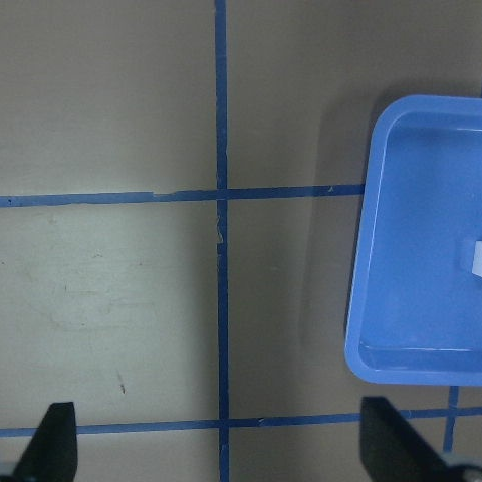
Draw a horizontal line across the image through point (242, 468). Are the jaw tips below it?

no

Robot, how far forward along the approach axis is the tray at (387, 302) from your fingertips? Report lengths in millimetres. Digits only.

299

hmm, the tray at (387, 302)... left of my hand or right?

right

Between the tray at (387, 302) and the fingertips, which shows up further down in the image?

the fingertips

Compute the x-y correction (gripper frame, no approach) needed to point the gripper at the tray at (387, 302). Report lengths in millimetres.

right: 191 / down: 36

